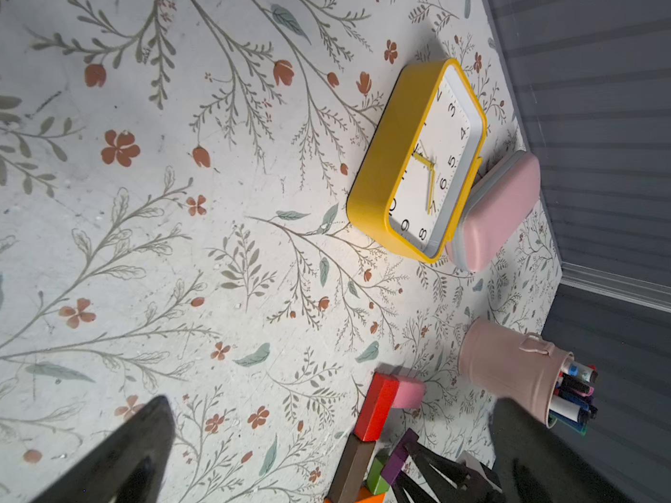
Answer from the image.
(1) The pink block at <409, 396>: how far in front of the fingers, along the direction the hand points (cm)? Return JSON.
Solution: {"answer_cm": 17.8}
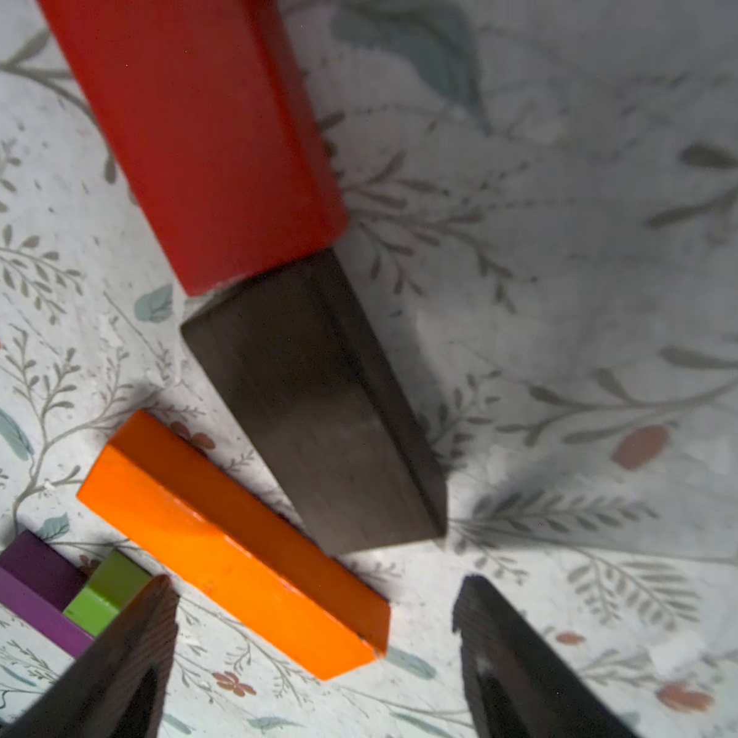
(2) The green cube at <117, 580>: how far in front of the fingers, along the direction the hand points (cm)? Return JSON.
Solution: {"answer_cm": 3.3}
